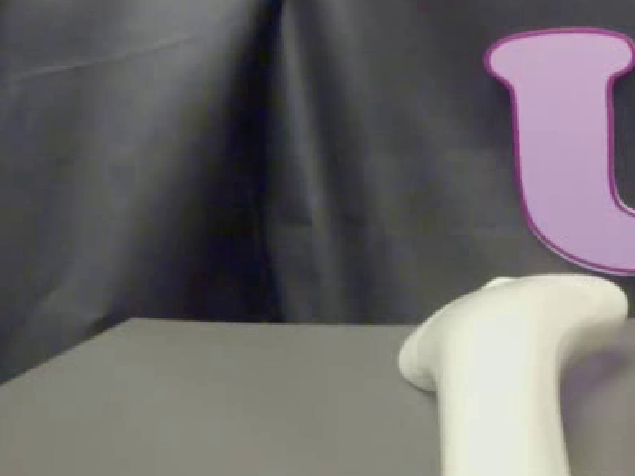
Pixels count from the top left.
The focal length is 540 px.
(1) How far off is the spot at pixel (161, 68) from whoever took this picture?
Solution: 44.5 cm
(2) Which one is more in the foreground, the spot at pixel (432, 94) or the grey table @ (161, 445)?
Solution: the grey table @ (161, 445)
(3) Let me know the depth of the spot at pixel (301, 274).
Solution: 55.3 cm
